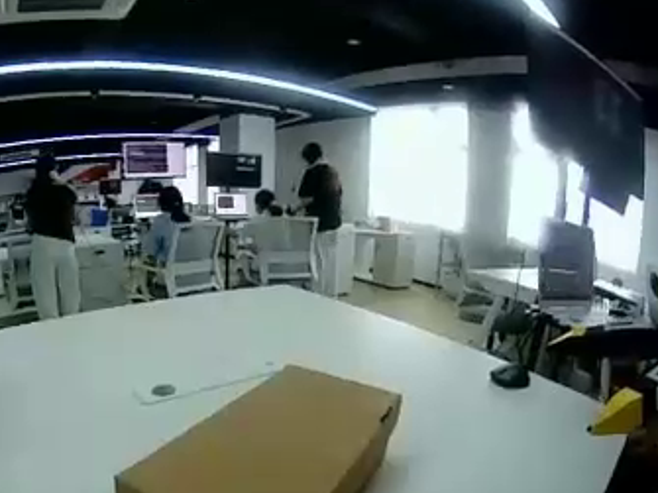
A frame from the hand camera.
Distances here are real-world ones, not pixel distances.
measured distance point [409, 474] to point [427, 169]: 4.91 m
depth to point [490, 73]: 3.91 m
camera-nearest of point [185, 124] and point [427, 169]: Point [427, 169]
measured depth of point [409, 474]: 0.44 m
